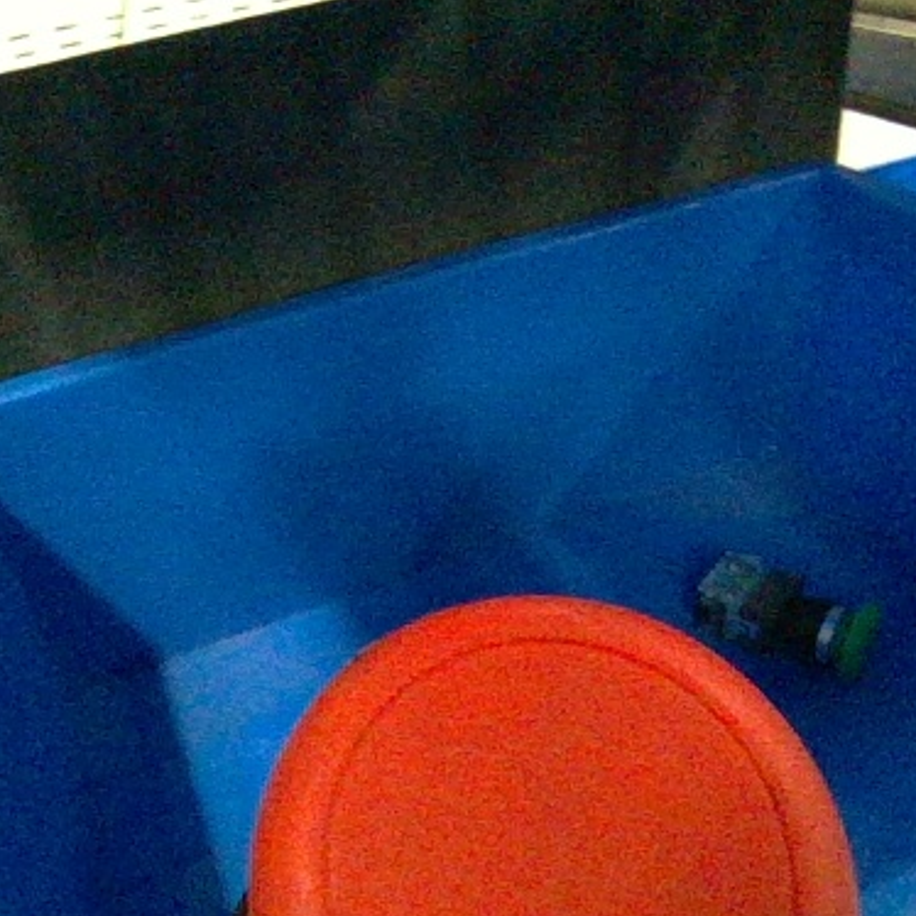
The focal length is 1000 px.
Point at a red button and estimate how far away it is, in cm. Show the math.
Location: (554, 892)
Edge pixels: (255, 860), (848, 860)
Size in the image = 848 − 255 = 593 px
Physical size ≈ 3.9 cm
Distance from the camera = focal length × physical size / size in the image = 1000 × 3.9 / 593 = 6.6 cm
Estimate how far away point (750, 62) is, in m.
0.467
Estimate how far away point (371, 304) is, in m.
0.438
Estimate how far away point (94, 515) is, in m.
0.445
